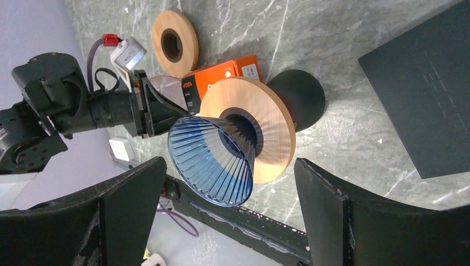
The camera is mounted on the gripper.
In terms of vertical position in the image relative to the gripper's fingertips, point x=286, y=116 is further up.
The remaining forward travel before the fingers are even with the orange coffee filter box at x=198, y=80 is 9.4 in.
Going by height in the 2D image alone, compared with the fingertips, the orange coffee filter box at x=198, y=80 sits higher.
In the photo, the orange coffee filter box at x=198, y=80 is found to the left of the gripper.
